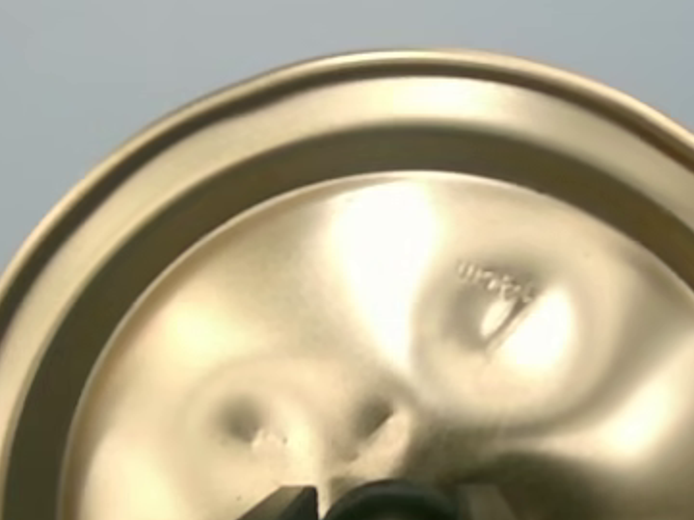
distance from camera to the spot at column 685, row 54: 331 millimetres
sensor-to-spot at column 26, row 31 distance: 313 millimetres
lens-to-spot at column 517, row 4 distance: 320 millimetres
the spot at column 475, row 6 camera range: 319 millimetres
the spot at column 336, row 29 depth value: 318 millimetres
